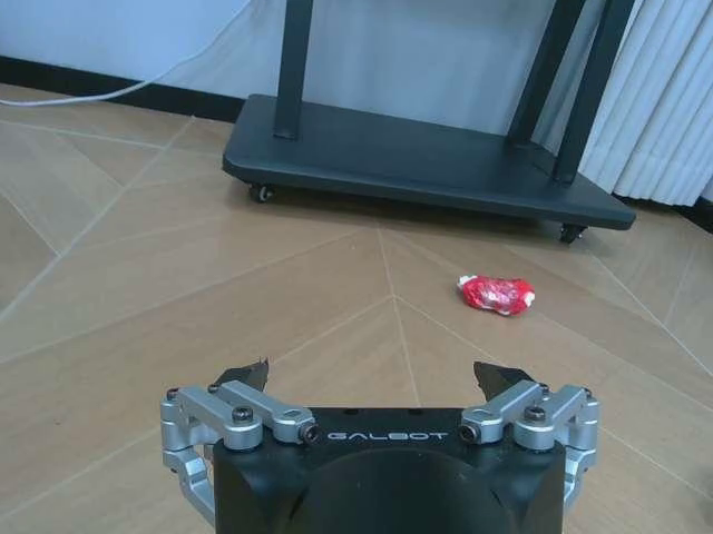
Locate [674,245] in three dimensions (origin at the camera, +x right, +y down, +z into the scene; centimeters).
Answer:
(68.0, -5.4, 90.7)

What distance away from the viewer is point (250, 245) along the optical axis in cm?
59.2

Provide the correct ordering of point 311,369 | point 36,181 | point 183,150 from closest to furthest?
point 311,369, point 36,181, point 183,150

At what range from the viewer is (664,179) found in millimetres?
1001

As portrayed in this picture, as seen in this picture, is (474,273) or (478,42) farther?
(478,42)

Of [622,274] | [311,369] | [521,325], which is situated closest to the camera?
[311,369]

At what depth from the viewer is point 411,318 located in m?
0.52

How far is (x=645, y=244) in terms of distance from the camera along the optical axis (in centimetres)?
87.5

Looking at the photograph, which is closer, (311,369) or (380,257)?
(311,369)

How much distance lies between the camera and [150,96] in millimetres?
984

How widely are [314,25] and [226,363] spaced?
0.81 meters

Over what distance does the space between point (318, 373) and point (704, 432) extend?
0.41 m

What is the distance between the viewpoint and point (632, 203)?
1.09 meters

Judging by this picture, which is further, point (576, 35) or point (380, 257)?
point (576, 35)

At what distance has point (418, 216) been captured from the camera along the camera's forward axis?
774 millimetres

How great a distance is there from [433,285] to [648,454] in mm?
295

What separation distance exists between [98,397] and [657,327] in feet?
2.27

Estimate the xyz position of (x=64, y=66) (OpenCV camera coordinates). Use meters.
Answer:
(-0.634, -0.453, 0.950)

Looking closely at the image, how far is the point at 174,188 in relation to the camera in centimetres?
69.1

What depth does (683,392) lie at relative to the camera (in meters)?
0.50

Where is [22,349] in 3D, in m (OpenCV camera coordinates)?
(-0.288, 0.069, 0.378)

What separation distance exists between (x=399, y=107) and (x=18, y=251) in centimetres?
82.5

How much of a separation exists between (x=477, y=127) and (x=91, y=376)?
992 mm
